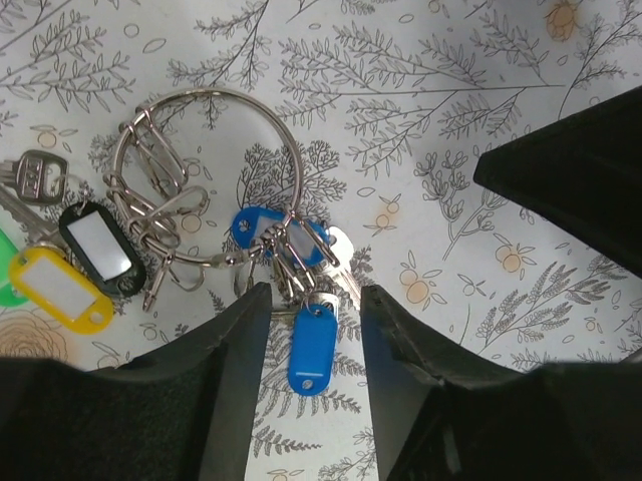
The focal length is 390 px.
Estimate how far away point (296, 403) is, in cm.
20.6
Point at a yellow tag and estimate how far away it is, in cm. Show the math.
Position in the image: (60, 292)
Opposite edges: (19, 254), (106, 327)
Size in pixels = √((106 - 19)² + (327 - 254)²) = 114 px
Actual size ≈ 4.9 cm
Depth = focal length · actual size / size in pixels = 390 · 4.9 / 114 = 16.8 cm
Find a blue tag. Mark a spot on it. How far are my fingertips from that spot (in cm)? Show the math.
Where the fingertips would meet: pixel (313, 294), depth ≈ 14.9 cm
Blue tag: pixel (311, 346), depth ≈ 20.0 cm
Ahead = object depth - fingertip depth = 20.0 - 14.9 = 5.1 cm
Right of the fingertips ≈ -0.2 cm
Down from the fingertips ≈ 3.3 cm
Distance = √(ahead² + right² + down²) = √(5.1² + (-0.2)² + 3.3²) = 6.1 cm
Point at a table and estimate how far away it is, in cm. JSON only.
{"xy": [482, 60], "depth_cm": 20.5}
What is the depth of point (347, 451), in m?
0.213
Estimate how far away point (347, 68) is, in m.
0.193
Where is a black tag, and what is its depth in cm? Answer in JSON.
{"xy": [99, 245], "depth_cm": 17.8}
